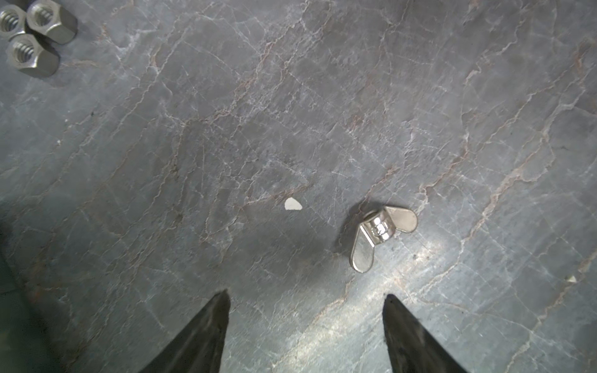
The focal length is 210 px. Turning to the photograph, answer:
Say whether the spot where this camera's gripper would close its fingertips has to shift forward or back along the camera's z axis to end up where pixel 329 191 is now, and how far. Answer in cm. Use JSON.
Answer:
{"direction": "forward", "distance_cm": 5.4}

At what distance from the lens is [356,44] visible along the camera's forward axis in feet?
0.508

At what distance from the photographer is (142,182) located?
15.2cm

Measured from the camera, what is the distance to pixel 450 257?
0.143 m

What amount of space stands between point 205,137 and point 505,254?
8.82 inches

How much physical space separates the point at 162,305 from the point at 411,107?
22.0cm

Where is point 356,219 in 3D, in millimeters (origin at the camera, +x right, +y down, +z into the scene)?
(36, 23, 147)

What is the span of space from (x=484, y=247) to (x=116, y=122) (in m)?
0.277

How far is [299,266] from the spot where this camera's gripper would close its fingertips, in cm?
5.2

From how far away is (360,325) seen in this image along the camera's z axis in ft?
0.467

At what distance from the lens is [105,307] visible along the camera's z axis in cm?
14.7

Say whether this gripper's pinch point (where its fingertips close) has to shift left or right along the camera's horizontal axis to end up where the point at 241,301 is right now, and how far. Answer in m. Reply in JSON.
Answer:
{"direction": "left", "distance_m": 0.044}

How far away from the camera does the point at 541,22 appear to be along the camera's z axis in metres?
0.152

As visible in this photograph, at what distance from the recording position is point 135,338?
145mm

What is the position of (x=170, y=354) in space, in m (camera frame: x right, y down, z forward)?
(-0.039, 0.046, 0.061)

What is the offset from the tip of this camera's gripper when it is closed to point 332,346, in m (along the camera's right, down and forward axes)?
(0.019, 0.053, 0.048)

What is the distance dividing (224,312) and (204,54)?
0.164 meters

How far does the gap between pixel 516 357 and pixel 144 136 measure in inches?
11.65

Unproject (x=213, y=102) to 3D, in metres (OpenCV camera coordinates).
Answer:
(-0.068, -0.057, 0.155)

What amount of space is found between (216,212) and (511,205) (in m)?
0.206

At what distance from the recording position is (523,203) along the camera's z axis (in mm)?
144

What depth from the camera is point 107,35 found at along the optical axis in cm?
16.0
